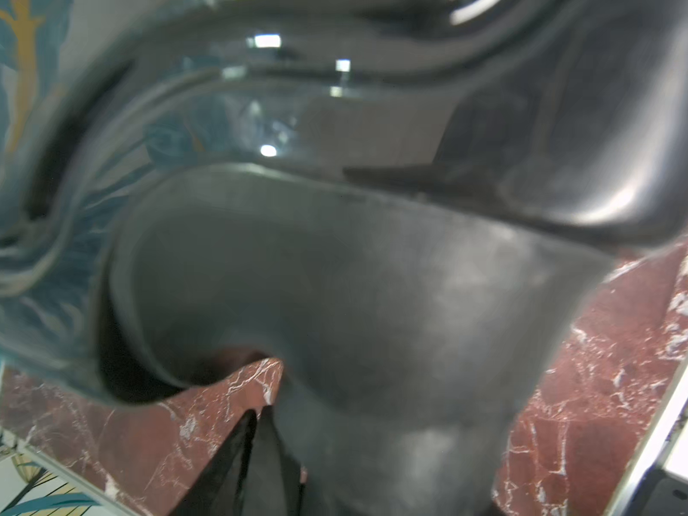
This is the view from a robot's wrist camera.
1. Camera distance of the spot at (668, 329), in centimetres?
~25.5 cm
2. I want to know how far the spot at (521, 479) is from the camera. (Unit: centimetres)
~28.4 cm
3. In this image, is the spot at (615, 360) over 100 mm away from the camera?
yes
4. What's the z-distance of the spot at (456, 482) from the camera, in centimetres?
~6.4 cm
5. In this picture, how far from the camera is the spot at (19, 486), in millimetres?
~417 mm
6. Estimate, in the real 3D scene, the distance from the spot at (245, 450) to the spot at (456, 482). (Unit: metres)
~0.051 m
